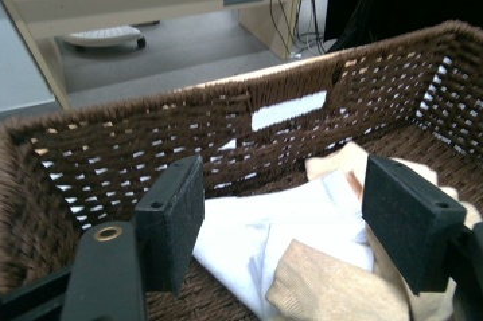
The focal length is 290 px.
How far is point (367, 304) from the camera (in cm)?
17.3
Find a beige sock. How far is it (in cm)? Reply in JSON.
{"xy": [323, 289], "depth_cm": 17.2}
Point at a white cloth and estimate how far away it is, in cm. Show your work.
Pixel: (311, 214)
Edges: (206, 267), (363, 228)
Span in pixels = √((363 − 206)² + (267 − 228)²) = 162 px
Real span ≈ 12.5 cm
Distance = focal length × real span / span in pixels = 290 × 12.5 / 162 = 22.4 cm
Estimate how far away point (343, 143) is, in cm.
31.2
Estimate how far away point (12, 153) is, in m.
0.142
